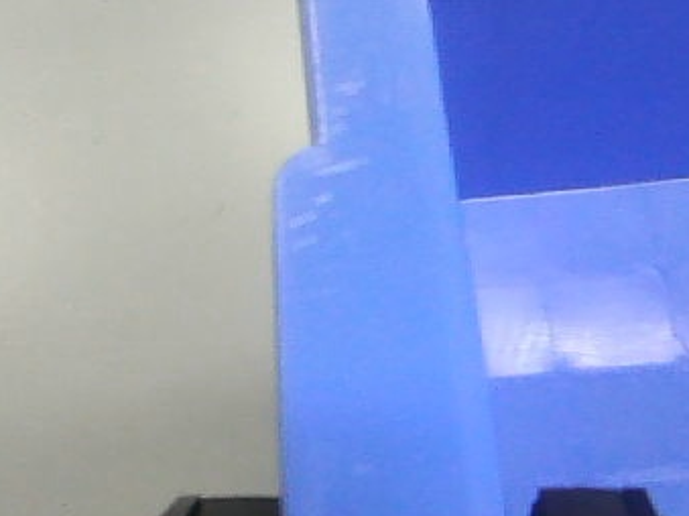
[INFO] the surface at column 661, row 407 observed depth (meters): 0.282
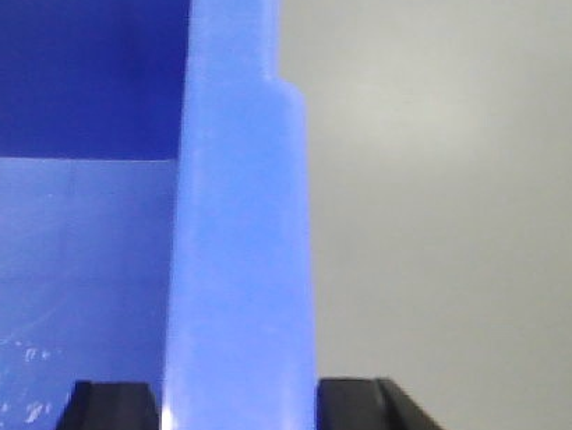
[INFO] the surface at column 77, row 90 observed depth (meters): 0.257
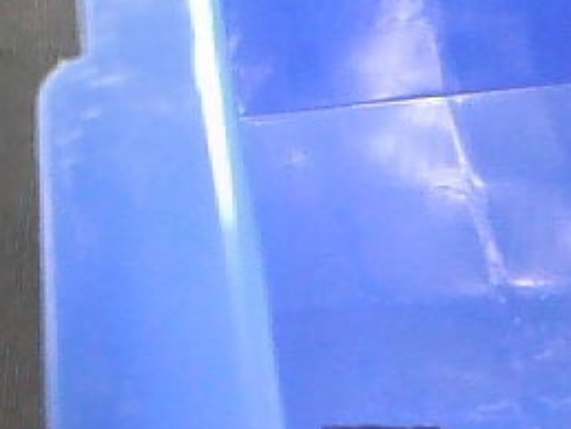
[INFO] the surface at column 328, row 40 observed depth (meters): 0.296
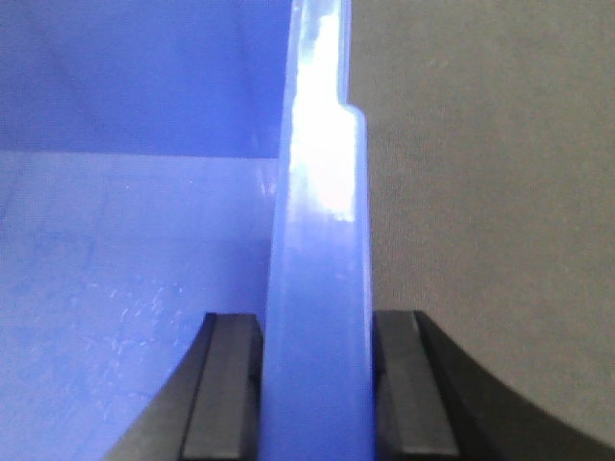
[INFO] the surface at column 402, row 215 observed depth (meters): 0.451
